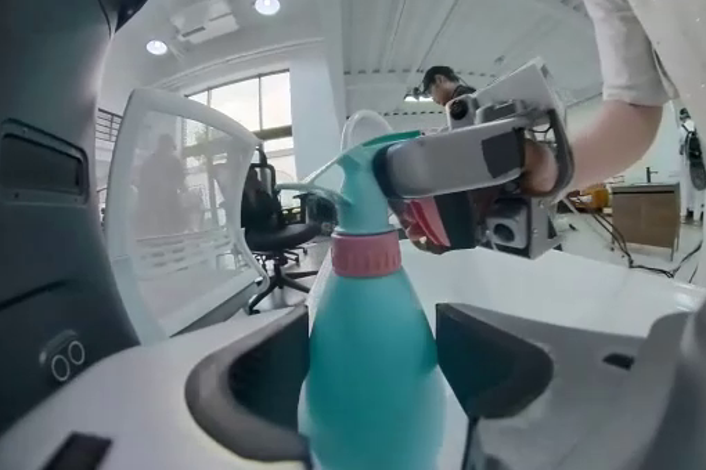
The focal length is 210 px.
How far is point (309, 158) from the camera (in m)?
4.595
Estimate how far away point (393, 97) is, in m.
3.651
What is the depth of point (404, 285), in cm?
10.2
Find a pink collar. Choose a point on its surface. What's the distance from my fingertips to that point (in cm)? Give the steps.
Where the fingertips would meet: pixel (382, 304), depth ≈ 11.0 cm
Pink collar: pixel (367, 253), depth ≈ 9.9 cm
Ahead = object depth - fingertip depth = 9.9 - 11.0 = -1.1 cm
Right of the fingertips ≈ -0.8 cm
Down from the fingertips ≈ -3.2 cm
Straight-line distance = sqrt(ahead^2 + right^2 + down^2) = sqrt((-1.1)^2 + (-0.8)^2 + (-3.2)^2) = 3.5 cm
